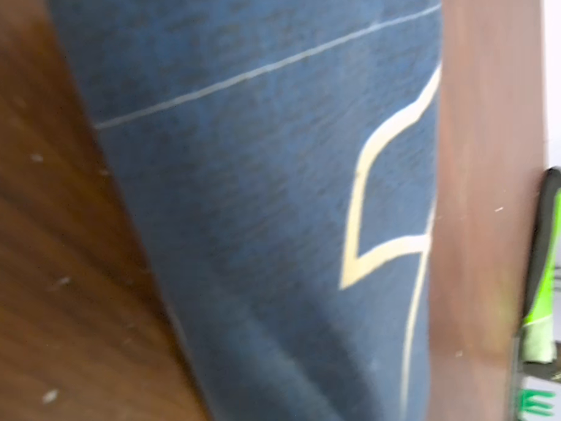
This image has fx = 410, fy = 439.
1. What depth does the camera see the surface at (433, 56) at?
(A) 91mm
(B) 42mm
A
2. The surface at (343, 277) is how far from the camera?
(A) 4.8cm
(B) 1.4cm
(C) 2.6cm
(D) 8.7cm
D
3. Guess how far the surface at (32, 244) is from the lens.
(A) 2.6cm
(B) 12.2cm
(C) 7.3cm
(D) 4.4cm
C
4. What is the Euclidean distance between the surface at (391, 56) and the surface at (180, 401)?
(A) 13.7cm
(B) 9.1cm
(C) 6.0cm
B
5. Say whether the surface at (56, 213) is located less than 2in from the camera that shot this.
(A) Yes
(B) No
B
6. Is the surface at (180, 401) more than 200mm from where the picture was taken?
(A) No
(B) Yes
A
